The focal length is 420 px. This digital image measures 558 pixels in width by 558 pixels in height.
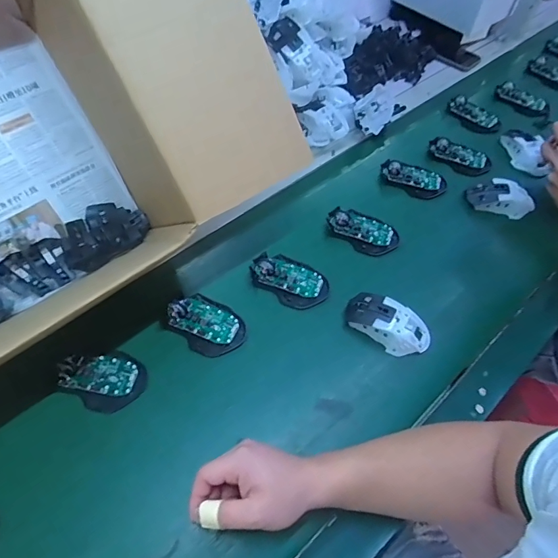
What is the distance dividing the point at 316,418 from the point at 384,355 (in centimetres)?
13.1

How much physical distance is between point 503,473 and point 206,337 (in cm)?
36.2

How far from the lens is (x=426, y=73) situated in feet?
2.981

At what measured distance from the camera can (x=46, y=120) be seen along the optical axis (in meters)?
0.558

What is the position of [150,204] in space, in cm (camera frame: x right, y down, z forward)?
(-17.9, -10.4, 57.9)

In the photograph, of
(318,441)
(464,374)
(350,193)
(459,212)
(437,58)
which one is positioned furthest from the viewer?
(437,58)

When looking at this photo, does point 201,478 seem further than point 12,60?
No

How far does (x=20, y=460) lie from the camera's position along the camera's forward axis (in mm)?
464

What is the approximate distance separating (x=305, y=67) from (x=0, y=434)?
2.354 feet

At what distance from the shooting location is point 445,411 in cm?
51.6

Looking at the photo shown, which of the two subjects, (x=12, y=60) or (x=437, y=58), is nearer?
(x=12, y=60)

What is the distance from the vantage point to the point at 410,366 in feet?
1.876

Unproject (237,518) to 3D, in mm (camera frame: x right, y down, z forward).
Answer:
(-39, 222, 385)

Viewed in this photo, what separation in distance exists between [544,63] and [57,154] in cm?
101.3

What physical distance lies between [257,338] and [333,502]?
220mm

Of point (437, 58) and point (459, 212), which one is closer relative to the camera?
point (459, 212)

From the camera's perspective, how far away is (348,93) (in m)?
0.800

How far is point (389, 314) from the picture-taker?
54.9 cm

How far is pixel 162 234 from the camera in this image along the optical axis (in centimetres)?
60.5

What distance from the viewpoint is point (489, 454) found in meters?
0.405

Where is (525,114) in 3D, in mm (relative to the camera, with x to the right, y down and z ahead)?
(482, -322, 813)

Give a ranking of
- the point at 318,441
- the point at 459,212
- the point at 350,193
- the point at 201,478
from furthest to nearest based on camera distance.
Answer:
the point at 350,193
the point at 459,212
the point at 318,441
the point at 201,478

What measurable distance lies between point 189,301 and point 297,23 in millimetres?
537
